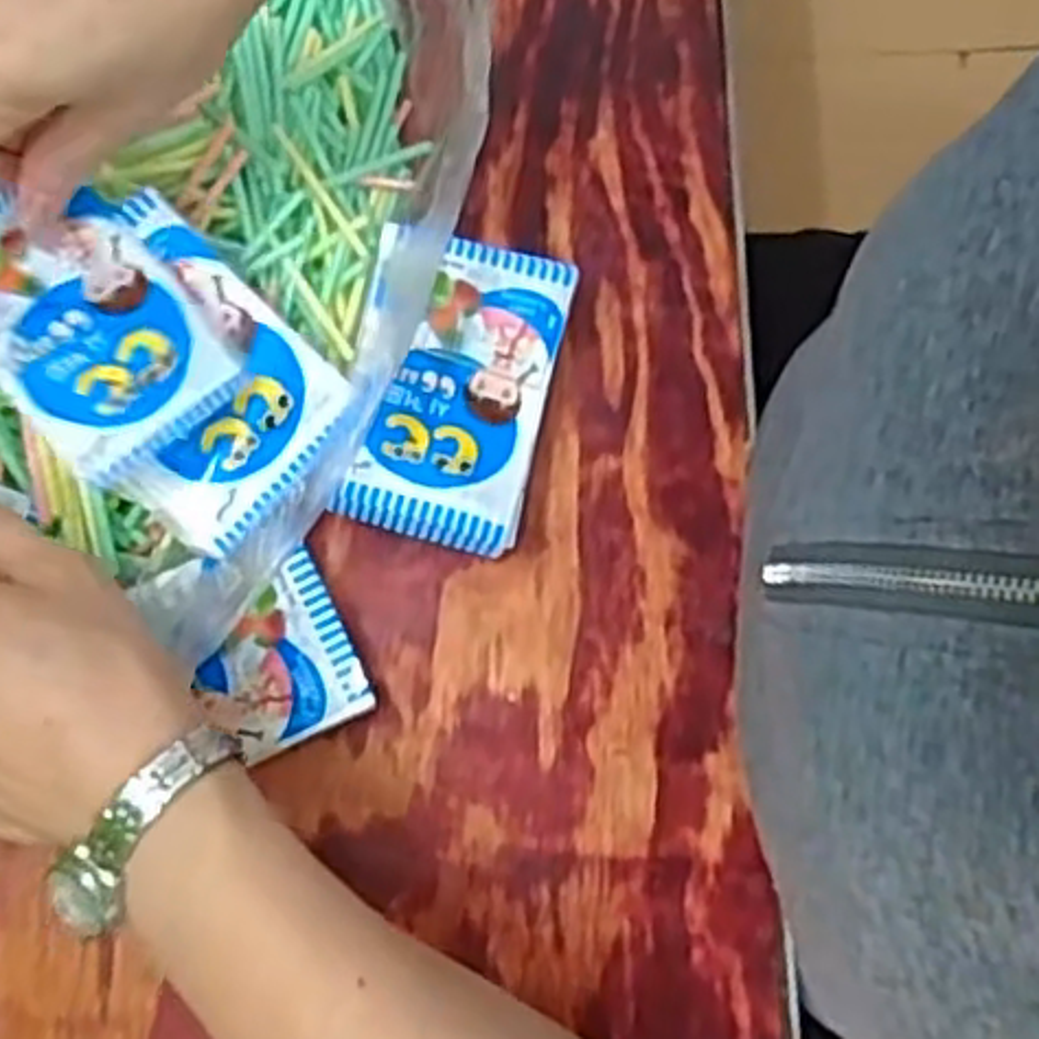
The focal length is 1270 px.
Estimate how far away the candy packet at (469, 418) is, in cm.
44.2
